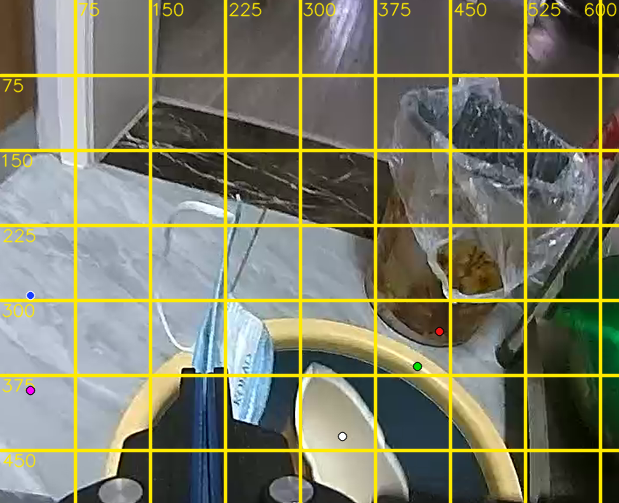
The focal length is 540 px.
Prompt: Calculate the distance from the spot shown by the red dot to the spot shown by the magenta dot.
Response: distance from the spot shown by the red dot to the spot shown by the magenta dot is roughly 54.2 centimeters

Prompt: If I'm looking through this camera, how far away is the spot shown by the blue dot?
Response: The depth of the spot shown by the blue dot is 65.5 centimeters.

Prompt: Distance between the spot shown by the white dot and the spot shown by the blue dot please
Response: In the real scene, the spot shown by the white dot and the spot shown by the blue dot are separated by 58.2 centimeters, point to point.

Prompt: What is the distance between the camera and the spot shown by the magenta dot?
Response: From where the picture was taken, the spot shown by the magenta dot is about 55.4 centimeters away.

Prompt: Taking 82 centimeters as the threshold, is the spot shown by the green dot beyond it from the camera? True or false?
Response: false

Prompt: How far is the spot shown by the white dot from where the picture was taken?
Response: From the viewpoint of this photo, the spot shown by the white dot is 22.3 centimeters away.

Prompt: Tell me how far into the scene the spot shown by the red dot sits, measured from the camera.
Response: Relative to the camera, the spot shown by the red dot sits at a depth of 73.8 centimeters.

